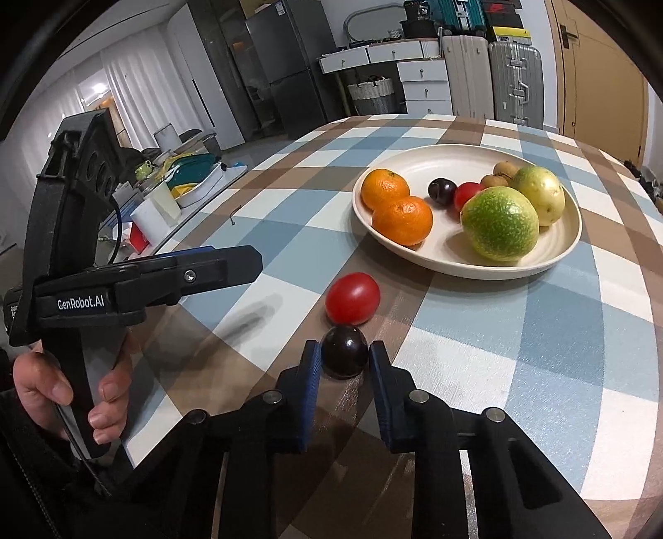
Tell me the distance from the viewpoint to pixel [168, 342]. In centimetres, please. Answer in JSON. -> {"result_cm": 22.3}
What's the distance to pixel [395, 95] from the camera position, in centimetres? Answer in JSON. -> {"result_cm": 189.5}
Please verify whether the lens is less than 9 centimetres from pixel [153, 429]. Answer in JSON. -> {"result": false}
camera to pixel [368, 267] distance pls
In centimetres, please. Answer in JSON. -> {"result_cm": 21.9}
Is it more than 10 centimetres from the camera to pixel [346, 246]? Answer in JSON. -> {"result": true}
